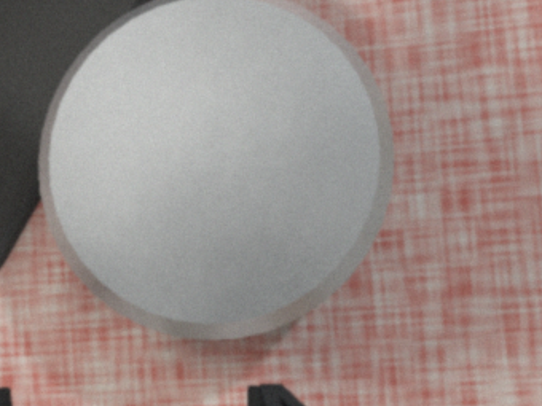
From where this photo was taken, how far away is point 64,352? A rough figure will do.
18 centimeters.
How much extra depth does point 443,273 have over point 327,150? A rough figure will do.
3 centimeters.
Is the can seen at 216,163 nearer to the camera than point 50,402, or the other way round?
The can seen at 216,163.
Depth reading at point 7,187? A rough figure will do.
18 centimeters.
What's the depth of point 469,374 in this frame? A rough figure will do.
18 centimeters.
Taking depth into account, what's the distance between point 98,312 and the can seen at 216,163? A rough figure will do.
6 centimeters.
What's the camera depth reading for point 98,312? A rough figure will do.
18 centimeters.
